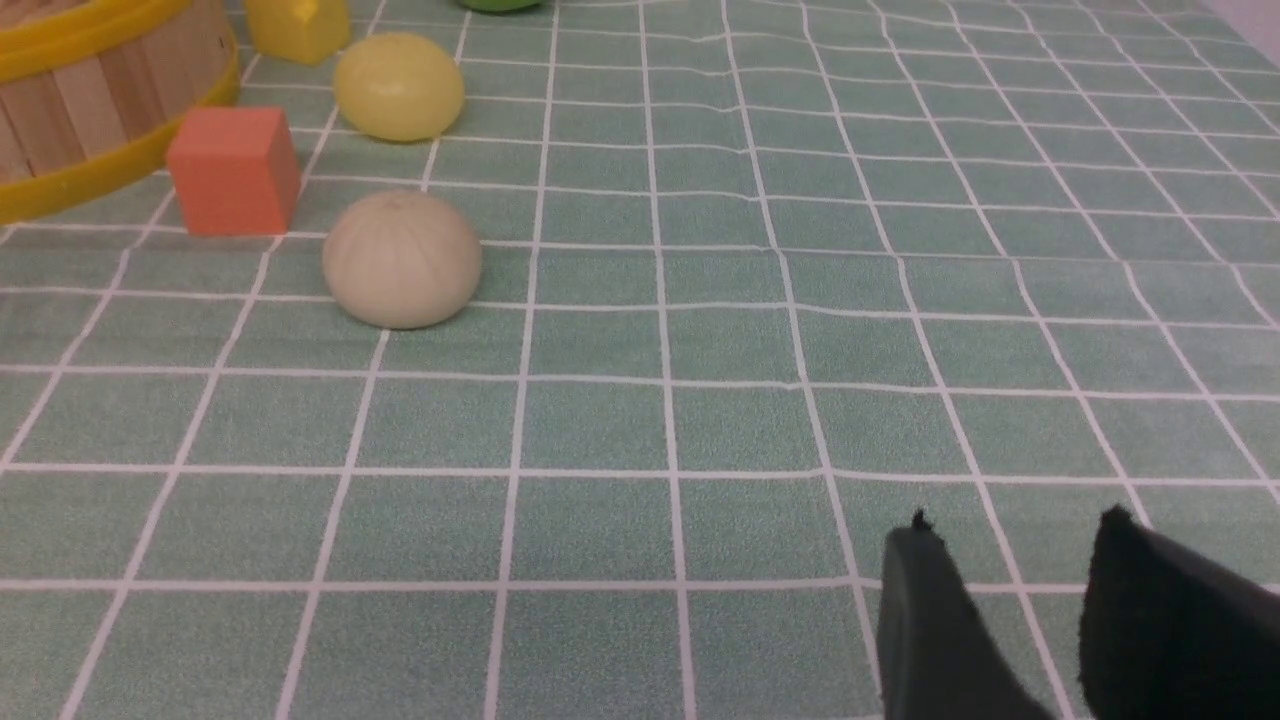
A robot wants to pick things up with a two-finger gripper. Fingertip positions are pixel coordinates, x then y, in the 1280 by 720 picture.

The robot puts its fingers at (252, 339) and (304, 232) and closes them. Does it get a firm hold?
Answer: No

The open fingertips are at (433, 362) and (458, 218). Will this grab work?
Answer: Yes

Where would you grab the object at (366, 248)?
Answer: [[312, 263], [508, 278]]

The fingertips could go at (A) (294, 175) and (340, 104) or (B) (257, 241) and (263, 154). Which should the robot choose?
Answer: B

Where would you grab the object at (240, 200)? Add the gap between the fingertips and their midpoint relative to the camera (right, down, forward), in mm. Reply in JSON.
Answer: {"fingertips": [[170, 195], [321, 193]], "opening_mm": 56, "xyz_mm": [-162, -71, 357]}

